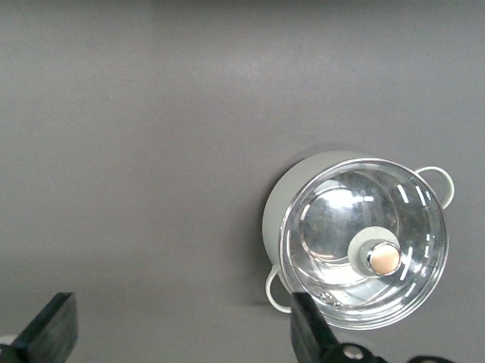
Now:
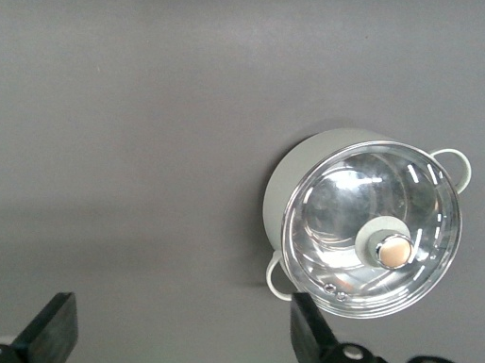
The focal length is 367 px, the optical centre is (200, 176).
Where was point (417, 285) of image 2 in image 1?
[410, 298]
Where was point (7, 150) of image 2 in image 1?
[24, 170]
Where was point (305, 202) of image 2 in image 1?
[301, 219]
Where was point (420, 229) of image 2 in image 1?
[411, 244]
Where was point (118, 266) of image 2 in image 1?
[124, 283]
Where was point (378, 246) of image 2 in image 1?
[369, 254]
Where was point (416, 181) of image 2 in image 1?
[406, 200]
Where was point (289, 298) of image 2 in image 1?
[288, 309]
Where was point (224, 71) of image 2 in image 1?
[225, 99]
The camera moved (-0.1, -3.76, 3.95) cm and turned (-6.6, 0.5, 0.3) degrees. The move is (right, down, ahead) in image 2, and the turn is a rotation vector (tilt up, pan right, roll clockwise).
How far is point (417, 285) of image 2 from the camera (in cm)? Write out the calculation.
Same point in image 1: (410, 298)
Lens distortion: small
Without the rotation = (410, 298) rotated by (6.6, -0.5, -0.3) degrees = (400, 251)
Parallax in y = 251 - 285 = -34 px
Pixels from centre = 251 - 176 = 75 px
Depth = (focal length · move down - pixels from centre · move ahead) / parallax = (367 · (-3.76) - 75 · 3.95) / (-34) = (-1379.92 - 296.25) / (-34) = -1676.17 / (-34) = 49.3 cm
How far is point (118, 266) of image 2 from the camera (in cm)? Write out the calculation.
Same point in image 1: (124, 283)
Lens distortion: small
Without the rotation = (124, 283) rotated by (6.6, -0.5, -0.3) degrees = (123, 239)
Parallax in y = 239 - 266 = -27 px
Pixels from centre = 239 - 176 = 63 px
Depth = (focal length · move down - pixels from centre · move ahead) / parallax = (367 · (-3.76) - 63 · 3.95) / (-27) = (-1379.92 - 248.85) / (-27) = -1628.77 / (-27) = 60.3 cm
